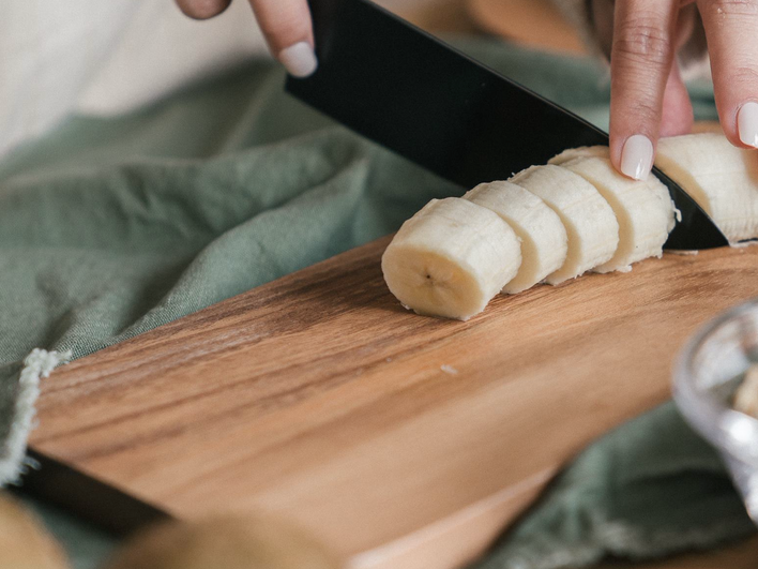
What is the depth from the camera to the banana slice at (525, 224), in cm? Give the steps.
Edge pixels: (493, 181), (536, 284)
Actual size across the line of sight ~ 3.3 cm
Size in the image = sqrt((536 - 493)**2 + (284 - 181)**2) = 112 px
Focal length ~ 2080 px
Depth = focal length * actual size / size in the image = 2080 * 3.3 / 112 = 61.3 cm
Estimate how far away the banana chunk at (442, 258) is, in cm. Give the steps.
Edge pixels: (494, 212), (405, 307)
Actual size across the line of sight ~ 3.8 cm
Size in the image = sqrt((494 - 405)**2 + (307 - 212)**2) = 130 px
Depth = focal length * actual size / size in the image = 2080 * 3.8 / 130 = 60.8 cm
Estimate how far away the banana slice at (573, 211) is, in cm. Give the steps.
Edge pixels: (544, 165), (581, 274)
Actual size across the line of sight ~ 3.5 cm
Size in the image = sqrt((581 - 544)**2 + (274 - 165)**2) = 115 px
Depth = focal length * actual size / size in the image = 2080 * 3.5 / 115 = 63.3 cm
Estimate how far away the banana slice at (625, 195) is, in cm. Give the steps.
Edge pixels: (574, 149), (627, 271)
Actual size across the line of sight ~ 4.1 cm
Size in the image = sqrt((627 - 574)**2 + (271 - 149)**2) = 133 px
Depth = focal length * actual size / size in the image = 2080 * 4.1 / 133 = 64.1 cm
